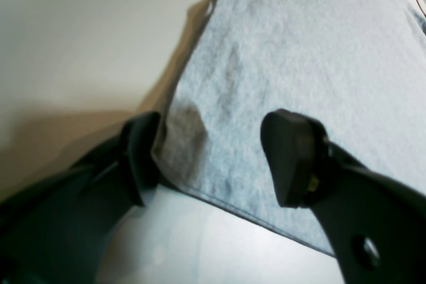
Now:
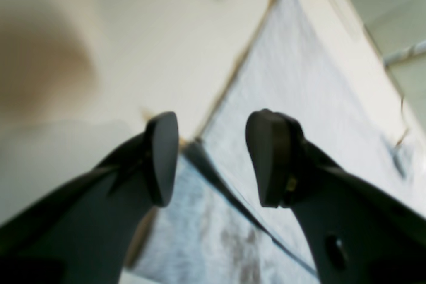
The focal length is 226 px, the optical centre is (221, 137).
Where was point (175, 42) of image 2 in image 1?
out of view
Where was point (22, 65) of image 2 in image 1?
out of view
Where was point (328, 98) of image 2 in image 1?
out of view
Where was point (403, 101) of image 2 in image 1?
out of view
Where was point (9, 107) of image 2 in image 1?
out of view
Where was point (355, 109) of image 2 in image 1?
out of view
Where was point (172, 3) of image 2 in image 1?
out of view
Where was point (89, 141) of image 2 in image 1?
out of view
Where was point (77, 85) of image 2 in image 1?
out of view
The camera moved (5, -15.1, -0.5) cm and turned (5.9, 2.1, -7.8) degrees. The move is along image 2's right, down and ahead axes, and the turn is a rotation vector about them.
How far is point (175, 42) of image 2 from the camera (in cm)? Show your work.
Match in image 1: out of view, so can't triangulate
Depth: about 21.2 cm
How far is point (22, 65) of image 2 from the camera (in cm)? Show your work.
Match in image 1: out of view, so can't triangulate
Depth: about 14.7 cm
